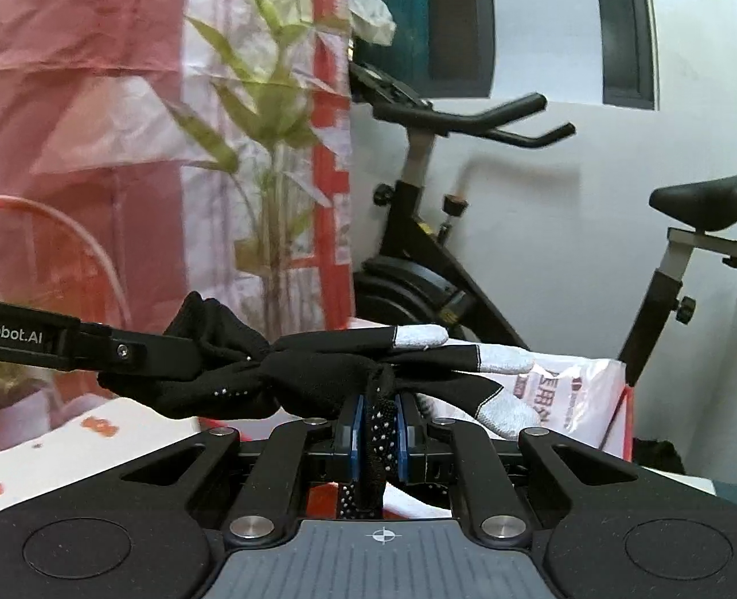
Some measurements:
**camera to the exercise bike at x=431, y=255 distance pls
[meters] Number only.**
0.941

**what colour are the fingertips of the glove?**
they're a whitish, light grey colour.

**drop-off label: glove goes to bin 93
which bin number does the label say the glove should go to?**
bin 93

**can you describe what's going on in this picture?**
a black glove with pale fingertips is being held by a gripper at the bottom, with another black arm reaching in from the left. behind it there's an exercise bike by a pale wall, a leafy plant, and a red and white sheet of material. there's also a white plastic package with red printing on it.

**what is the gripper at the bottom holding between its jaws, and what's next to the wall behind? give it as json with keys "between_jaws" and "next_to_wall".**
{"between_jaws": "black glove", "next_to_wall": "exercise bike"}

